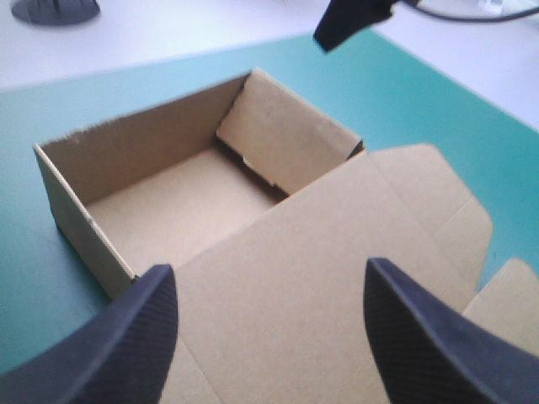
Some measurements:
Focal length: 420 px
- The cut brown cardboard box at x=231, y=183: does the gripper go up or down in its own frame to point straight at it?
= down
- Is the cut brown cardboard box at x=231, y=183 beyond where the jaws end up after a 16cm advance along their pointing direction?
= yes
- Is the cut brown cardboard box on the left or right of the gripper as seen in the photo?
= left
